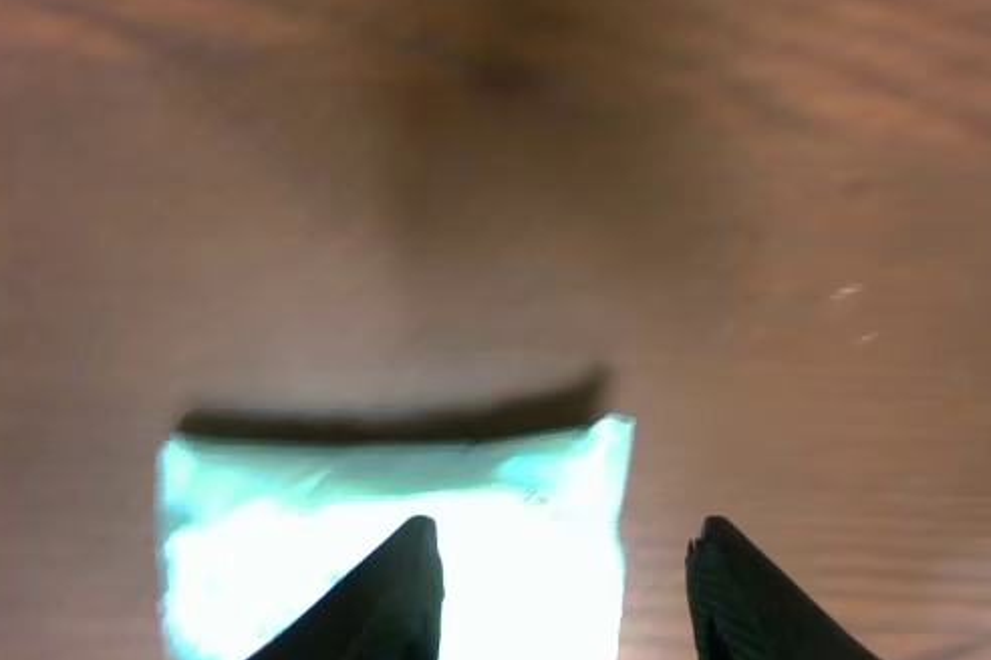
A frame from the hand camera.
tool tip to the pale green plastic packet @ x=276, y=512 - 10.7cm
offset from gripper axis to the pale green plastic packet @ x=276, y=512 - left: 7.4cm; down: 4.8cm
